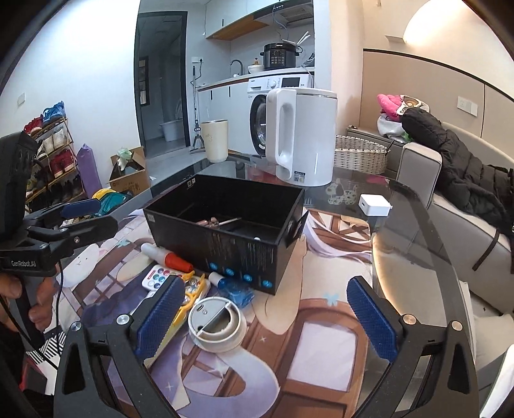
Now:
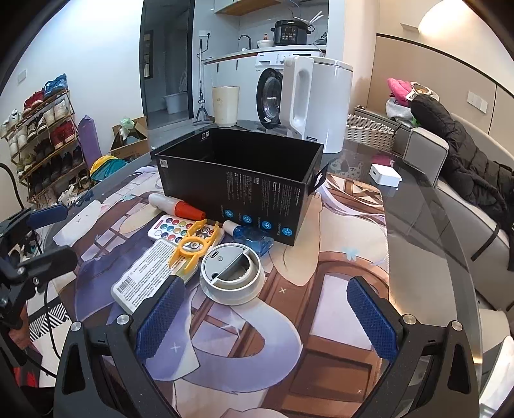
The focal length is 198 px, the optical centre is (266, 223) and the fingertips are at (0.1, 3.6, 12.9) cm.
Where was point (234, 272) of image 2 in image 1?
[218, 323]
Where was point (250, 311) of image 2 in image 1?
[233, 357]
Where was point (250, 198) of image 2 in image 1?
[229, 255]
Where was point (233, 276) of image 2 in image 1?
[217, 327]
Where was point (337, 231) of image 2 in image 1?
[319, 276]
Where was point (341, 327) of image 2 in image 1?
[318, 370]
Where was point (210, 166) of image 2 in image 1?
[191, 225]
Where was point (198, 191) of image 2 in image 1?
[183, 245]
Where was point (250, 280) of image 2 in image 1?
[231, 332]
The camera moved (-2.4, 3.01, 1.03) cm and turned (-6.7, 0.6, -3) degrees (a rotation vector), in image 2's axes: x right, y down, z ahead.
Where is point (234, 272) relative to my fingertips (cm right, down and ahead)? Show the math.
Match in image 1: (218, 323)
Lens distortion: too large to triangulate
Depth by eye ≈ 15.5 cm
Right of the camera ≈ -2.6 cm
Down from the camera ≈ 4.0 cm
From the fingertips = (right, down, depth) - fingertips = (-2.6, 4.0, 15.5) - (0.1, 3.6, 12.9) = (-2.7, 0.4, 2.6) cm
Between the fingers? no
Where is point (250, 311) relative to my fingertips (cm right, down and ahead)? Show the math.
Match in image 1: (233, 357)
Lens distortion: too large to triangulate
Depth by eye ≈ 14.6 cm
Right of the camera ≈ -1.3 cm
Down from the camera ≈ 7.0 cm
From the fingertips = (right, down, depth) - fingertips = (-1.3, 7.0, 14.6) - (0.1, 3.6, 12.9) = (-1.4, 3.4, 1.7) cm
Between the fingers? no
